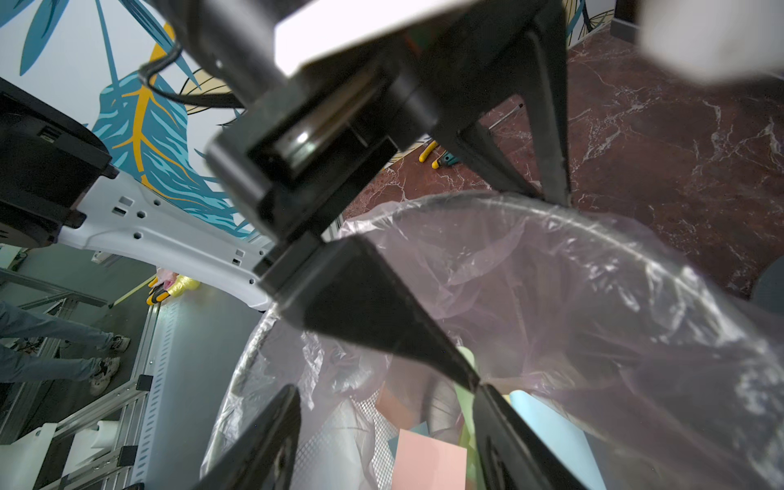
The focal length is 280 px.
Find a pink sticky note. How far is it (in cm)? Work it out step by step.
Position in the image: (428, 460)
Endpoints: (395, 459), (466, 462)
Size in pixels = √((466 − 395)² + (462 − 459)²) = 71 px
Physical size ≈ 5.3 cm
Depth = focal length × physical size / size in pixels = 280 × 5.3 / 71 = 20.9 cm
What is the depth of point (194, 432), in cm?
49.2
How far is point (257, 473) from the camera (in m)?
0.07
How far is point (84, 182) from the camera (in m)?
0.22
